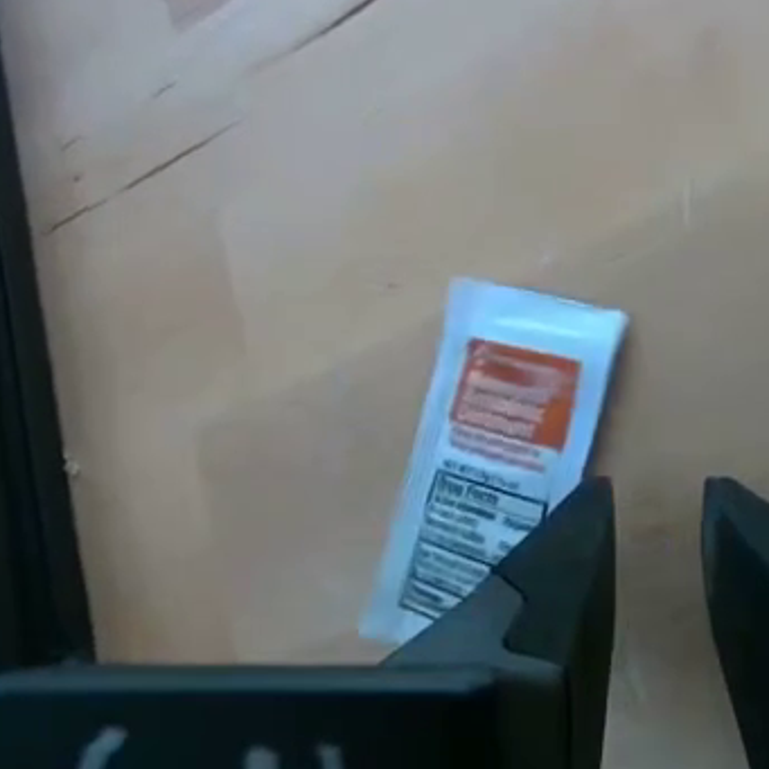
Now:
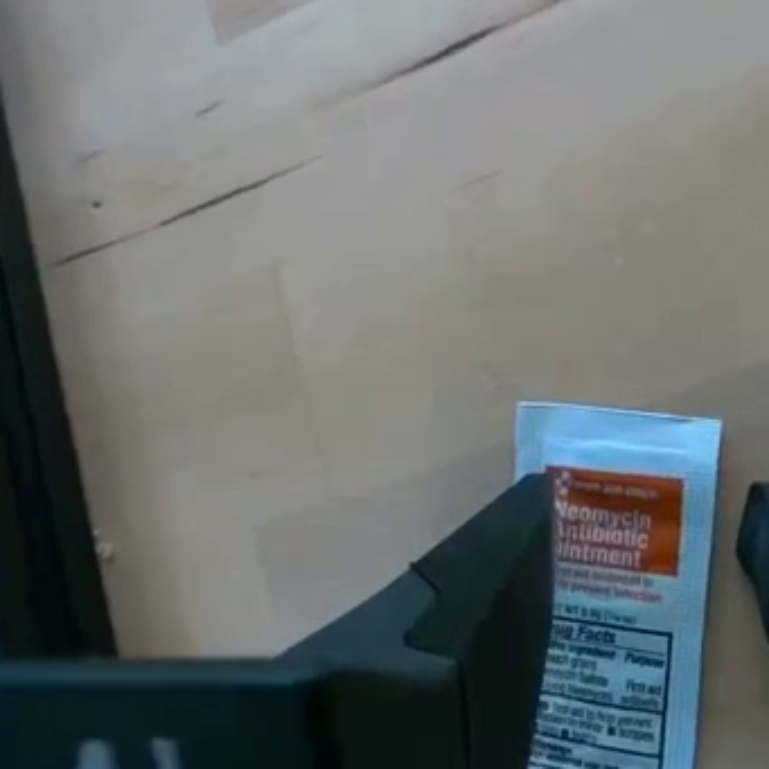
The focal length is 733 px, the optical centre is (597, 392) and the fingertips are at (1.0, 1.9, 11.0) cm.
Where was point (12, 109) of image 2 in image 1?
[14, 111]
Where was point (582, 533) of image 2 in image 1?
[490, 402]
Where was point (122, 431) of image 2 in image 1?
[91, 366]
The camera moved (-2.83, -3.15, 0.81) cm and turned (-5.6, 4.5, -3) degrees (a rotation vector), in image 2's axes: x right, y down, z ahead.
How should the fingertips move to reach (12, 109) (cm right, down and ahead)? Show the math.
Match in image 1: (14, 111)
Lens distortion: small
Without the rotation = (14, 111) rotated by (5.6, -4.5, 3) degrees = (-99, -35)
Disparity in y = -35 - 109 = -144 px
Pixels from centre = -35 - 392 = -427 px
Depth = (focal length × move down - pixels from centre × move ahead) / disparity = (733 × (-3.15) - (-427) × 0.81) / (-144) = (-2308.95 - (-345.87)) / (-144) = -1963.08 / (-144) = 13.6 cm
Right of the camera ≈ -11.0 cm
Down from the camera ≈ -5.3 cm
Offset = (right, down, depth) - fingertips = (-11.0, -5.3, 13.6) - (1.0, 1.9, 11.0) = (-12.0, -7.2, 2.6) cm
Is that point where the fingertips would close? no
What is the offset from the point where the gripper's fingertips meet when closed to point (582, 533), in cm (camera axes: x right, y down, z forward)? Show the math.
Match in image 1: (490, 402)
Lens distortion: small
Without the rotation = (490, 402) rotated by (5.6, -4.5, 3) degrees = (431, 323)
Disparity in y = 323 - 533 = -210 px
Pixels from centre = 323 - 392 = -69 px
Depth = (focal length × move down - pixels from centre × move ahead) / disparity = (733 × (-3.15) - (-69) × 0.81) / (-210) = (-2308.95 - (-55.89)) / (-210) = -2253.06 / (-210) = 10.7 cm
Right of the camera = (x - centre x) × depth / focal length = (582 - 597) × 10.7 / 733 = -0.2 cm
Down from the camera = (y - centre y) × depth / focal length = (533 - 392) × 10.7 / 733 = 2.1 cm
Offset = (right, down, depth) - fingertips = (-0.2, 2.1, 10.7) - (1.0, 1.9, 11.0) = (-1.2, 0.2, -0.3) cm
Is that point where the fingertips would close? yes
